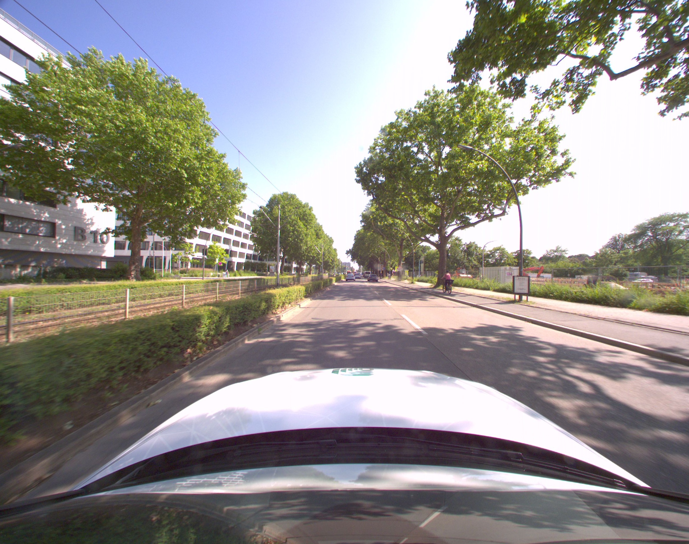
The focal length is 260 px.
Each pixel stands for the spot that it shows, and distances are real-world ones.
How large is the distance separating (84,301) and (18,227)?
28841 mm

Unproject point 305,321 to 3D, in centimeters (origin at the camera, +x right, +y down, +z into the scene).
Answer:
(-147, 167, 861)

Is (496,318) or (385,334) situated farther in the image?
(496,318)

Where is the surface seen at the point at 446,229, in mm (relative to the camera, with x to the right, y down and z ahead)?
(10985, -4562, 29119)

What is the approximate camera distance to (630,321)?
25.6ft

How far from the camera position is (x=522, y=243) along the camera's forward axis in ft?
44.2

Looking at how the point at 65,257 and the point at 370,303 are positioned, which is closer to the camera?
the point at 370,303

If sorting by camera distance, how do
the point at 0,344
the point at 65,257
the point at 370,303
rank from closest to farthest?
the point at 0,344 → the point at 370,303 → the point at 65,257

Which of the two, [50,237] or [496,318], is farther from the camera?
[50,237]

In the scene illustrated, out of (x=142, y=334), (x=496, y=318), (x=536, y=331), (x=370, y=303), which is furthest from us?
(x=370, y=303)

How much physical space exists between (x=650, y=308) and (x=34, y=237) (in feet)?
157

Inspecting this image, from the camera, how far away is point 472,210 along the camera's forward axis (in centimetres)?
2444

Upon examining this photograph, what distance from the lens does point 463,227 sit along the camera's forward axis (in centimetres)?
2464

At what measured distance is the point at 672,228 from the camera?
77.5 metres

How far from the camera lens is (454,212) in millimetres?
25181

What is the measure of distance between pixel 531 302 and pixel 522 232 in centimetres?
360

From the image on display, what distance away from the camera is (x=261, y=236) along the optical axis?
67.8 m

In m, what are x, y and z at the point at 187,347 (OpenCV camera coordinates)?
(-2.61, 1.22, 4.17)

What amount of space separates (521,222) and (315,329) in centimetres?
1253

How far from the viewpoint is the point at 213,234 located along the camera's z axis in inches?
2844

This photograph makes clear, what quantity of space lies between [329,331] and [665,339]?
7935mm

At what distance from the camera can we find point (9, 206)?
24.8 metres

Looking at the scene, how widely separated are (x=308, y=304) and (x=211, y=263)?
49.6 meters
